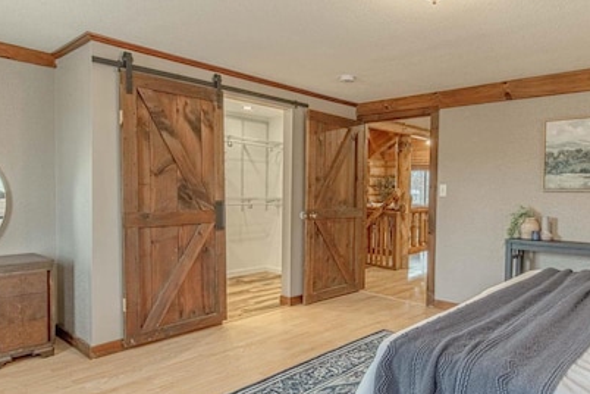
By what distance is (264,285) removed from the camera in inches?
232

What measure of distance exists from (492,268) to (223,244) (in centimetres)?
269

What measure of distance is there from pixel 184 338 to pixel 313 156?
2264 millimetres

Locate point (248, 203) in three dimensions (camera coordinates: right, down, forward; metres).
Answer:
(-0.68, 0.11, 6.79)

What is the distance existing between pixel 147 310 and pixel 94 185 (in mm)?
1084

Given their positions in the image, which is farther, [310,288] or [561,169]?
[310,288]

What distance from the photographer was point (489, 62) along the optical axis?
3.47 metres

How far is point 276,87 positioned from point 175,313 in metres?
2.41

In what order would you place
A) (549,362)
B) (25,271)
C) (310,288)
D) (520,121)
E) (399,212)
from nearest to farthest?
(549,362), (25,271), (520,121), (310,288), (399,212)

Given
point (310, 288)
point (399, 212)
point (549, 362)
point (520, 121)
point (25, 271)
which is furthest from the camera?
point (399, 212)

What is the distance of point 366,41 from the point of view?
316 cm

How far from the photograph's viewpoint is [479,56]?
3340 millimetres

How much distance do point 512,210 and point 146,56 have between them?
3584 millimetres

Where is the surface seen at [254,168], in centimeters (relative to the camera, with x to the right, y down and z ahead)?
(-60, -45, 690)

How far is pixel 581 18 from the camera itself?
2.52m

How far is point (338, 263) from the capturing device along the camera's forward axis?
5.15m

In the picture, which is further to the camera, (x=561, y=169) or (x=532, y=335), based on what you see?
(x=561, y=169)

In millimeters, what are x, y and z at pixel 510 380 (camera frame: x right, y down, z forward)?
(626, 532, 1163)

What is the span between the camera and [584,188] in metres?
3.57

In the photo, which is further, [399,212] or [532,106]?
[399,212]

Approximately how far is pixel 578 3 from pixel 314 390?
9.29 feet

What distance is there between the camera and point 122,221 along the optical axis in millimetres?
3521

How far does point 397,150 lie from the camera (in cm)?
769
